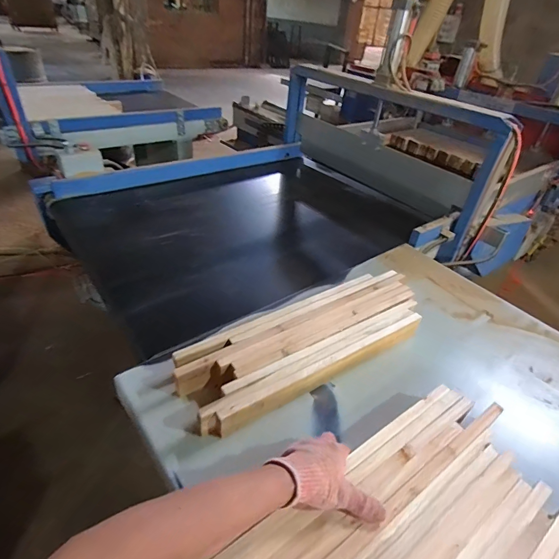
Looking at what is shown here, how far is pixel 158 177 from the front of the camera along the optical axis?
4.566 ft

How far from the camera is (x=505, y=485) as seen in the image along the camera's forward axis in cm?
52.6

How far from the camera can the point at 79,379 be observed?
1660 millimetres

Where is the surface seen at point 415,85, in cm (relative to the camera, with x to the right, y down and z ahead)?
(75.7, -108.1, 203.6)

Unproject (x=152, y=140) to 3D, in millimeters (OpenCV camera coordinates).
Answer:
(-711, -777, 2041)

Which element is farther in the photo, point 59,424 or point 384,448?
point 59,424

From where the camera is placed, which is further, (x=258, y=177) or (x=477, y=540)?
(x=258, y=177)

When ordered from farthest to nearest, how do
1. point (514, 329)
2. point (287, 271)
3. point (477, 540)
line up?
point (287, 271) → point (514, 329) → point (477, 540)

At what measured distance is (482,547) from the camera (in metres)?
0.46

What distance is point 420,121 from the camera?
2208 millimetres

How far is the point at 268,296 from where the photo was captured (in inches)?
40.26

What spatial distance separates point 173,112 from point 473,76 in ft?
5.39

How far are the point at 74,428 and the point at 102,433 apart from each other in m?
0.12

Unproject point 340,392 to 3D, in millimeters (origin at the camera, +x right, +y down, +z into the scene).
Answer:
(116, 217, 700)

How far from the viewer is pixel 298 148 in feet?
5.73

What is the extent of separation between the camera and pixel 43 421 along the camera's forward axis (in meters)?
1.52

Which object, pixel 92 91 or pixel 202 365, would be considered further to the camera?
pixel 92 91

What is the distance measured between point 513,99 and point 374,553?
213.2 centimetres

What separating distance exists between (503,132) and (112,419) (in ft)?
5.72

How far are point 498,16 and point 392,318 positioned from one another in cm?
222.7

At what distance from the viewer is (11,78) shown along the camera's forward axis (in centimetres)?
149.5

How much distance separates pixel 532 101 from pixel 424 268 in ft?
4.57

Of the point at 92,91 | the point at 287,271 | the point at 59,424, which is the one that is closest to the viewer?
the point at 287,271
